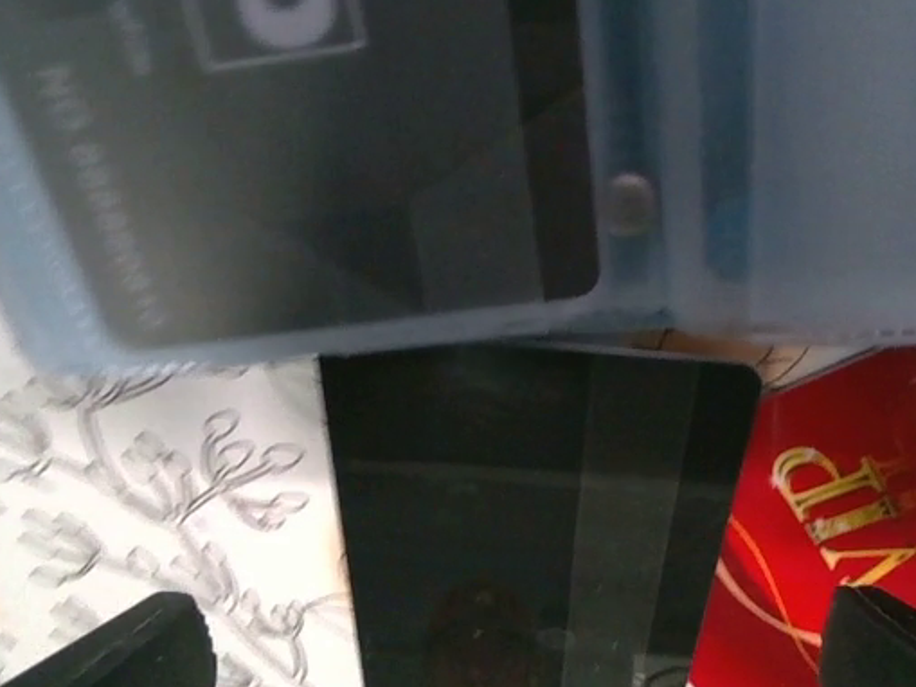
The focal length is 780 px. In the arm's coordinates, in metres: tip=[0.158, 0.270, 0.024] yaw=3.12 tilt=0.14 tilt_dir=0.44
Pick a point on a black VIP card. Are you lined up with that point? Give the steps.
Black VIP card: pixel (540, 461)
Spot straight below the gripper: (540, 543)
Offset right in the picture: about 0.001 m
Offset up in the picture: about 0.015 m
Picture right, in the arm's axes = (cos(yaw), sin(yaw)) = (cos(3.12), sin(3.12)) = (-1.000, 0.022)
Picture up, in the arm's axes = (-sin(yaw), cos(yaw)) = (-0.022, -1.000)
Move = offset right * picture right + offset up * picture up = 0.001 * (-1.000, 0.022) + 0.015 * (-0.022, -1.000) = (-0.001, -0.015) m
New position = tip + move = (0.158, 0.270) + (-0.001, -0.015) = (0.157, 0.255) m
Distance to move = sqrt((-0.001)^2 + (-0.015)^2) = 0.015 m
Lined up (within 0.02 m)? 0.015 < 0.02, so yes
